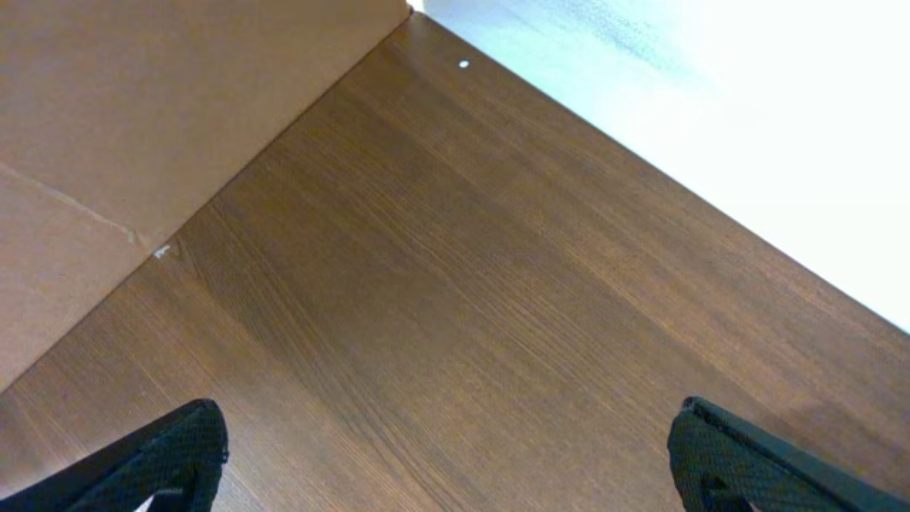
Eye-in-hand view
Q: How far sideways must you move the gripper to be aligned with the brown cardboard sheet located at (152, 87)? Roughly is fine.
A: Left 10 in.
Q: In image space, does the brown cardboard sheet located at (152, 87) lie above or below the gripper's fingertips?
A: Above.
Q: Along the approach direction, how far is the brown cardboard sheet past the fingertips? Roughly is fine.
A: ~14 in.
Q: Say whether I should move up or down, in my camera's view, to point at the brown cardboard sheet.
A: Up.
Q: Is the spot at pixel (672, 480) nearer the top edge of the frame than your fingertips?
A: No.
